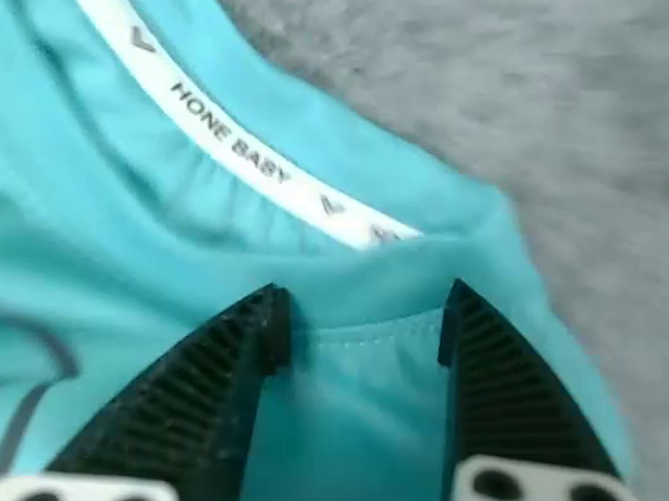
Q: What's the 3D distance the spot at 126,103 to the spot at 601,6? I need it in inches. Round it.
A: 4
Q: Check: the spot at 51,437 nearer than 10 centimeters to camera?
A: No.
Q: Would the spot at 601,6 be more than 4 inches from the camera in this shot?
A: Yes.
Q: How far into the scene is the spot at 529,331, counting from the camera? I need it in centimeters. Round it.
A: 13
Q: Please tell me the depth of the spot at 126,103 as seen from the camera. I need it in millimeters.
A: 123
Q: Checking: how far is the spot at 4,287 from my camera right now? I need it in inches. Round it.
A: 5
